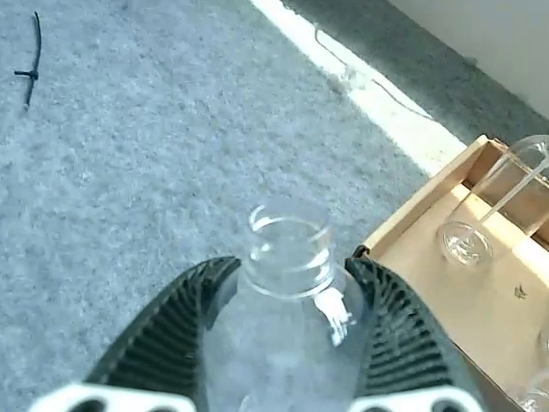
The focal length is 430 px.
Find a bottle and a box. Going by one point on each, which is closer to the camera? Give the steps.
Bottle: at (285, 335), depth: about 10.4 cm
Box: at (490, 310), depth: about 26.3 cm
Comparison: 10.4 < 26.3
Closer to the camera: bottle
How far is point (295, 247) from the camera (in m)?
0.103
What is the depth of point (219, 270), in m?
0.111
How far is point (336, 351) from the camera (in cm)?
10.3
